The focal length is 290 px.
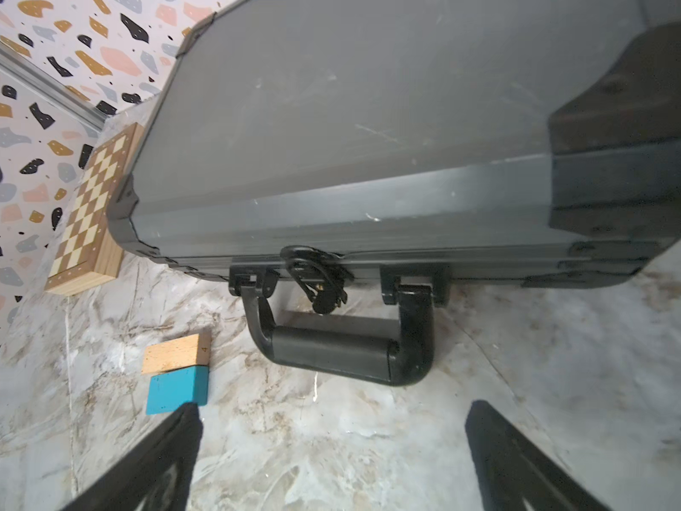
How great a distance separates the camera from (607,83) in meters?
0.086

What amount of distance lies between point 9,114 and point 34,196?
0.478 ft

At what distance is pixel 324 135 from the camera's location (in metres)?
0.140

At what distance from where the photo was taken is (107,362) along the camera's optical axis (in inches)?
12.81

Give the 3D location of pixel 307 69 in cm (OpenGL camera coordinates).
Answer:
(-1.9, 10.1, -16.5)

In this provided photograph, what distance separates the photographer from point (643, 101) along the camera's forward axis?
80 mm

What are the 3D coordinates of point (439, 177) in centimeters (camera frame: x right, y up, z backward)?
(3.6, 2.6, -10.5)

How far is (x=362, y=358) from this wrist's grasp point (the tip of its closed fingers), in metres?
0.084

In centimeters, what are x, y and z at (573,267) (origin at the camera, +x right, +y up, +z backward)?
(10.5, -0.5, -13.1)

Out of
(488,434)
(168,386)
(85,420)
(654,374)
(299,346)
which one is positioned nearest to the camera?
(488,434)

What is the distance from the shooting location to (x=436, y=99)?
0.382 feet

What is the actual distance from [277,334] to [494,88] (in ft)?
0.602

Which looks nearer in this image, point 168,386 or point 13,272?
point 168,386

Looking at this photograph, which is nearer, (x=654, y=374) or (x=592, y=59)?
(x=592, y=59)

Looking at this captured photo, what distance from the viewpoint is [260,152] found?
15.9cm

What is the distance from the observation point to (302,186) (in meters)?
0.135

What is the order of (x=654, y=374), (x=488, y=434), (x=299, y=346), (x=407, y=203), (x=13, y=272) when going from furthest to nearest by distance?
(x=13, y=272), (x=299, y=346), (x=654, y=374), (x=407, y=203), (x=488, y=434)

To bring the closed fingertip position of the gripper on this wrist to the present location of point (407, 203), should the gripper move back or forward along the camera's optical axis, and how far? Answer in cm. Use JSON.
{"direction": "forward", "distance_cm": 1.7}

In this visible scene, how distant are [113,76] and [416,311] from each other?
2.368 ft

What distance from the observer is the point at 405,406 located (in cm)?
17.8

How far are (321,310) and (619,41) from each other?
17.4 centimetres

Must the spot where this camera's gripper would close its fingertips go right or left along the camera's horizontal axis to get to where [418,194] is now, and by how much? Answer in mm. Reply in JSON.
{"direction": "right", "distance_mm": 31}

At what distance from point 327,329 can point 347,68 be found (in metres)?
0.160

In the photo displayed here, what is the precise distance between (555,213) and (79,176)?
0.856 metres

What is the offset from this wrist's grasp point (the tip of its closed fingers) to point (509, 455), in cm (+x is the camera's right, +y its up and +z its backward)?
(4.5, 0.2, 2.0)

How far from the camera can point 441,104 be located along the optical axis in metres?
0.115

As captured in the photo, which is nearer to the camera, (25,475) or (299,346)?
(299,346)
